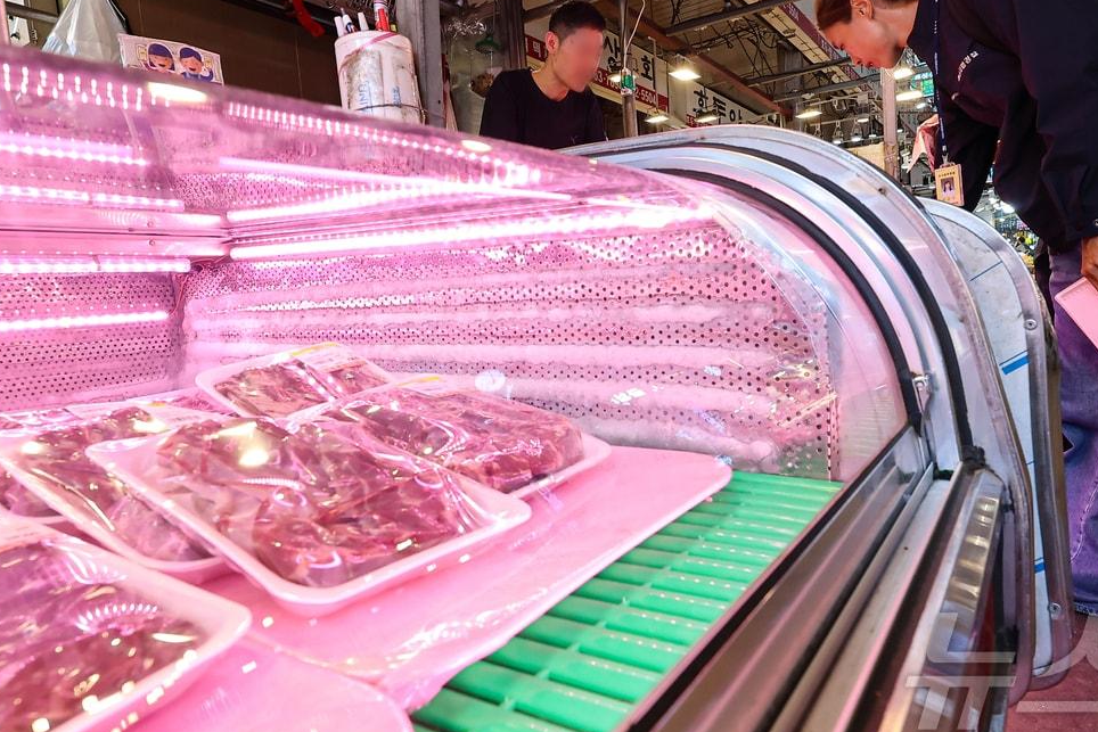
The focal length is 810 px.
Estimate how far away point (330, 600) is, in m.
0.364
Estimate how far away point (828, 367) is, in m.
0.560
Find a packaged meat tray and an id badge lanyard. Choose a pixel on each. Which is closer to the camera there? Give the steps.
Packaged meat tray: at (310, 506), depth ≈ 41.9 cm
Id badge lanyard: at (944, 166), depth ≈ 129.5 cm
Depths: 41.9 < 129.5
Answer: packaged meat tray
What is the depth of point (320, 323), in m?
0.804
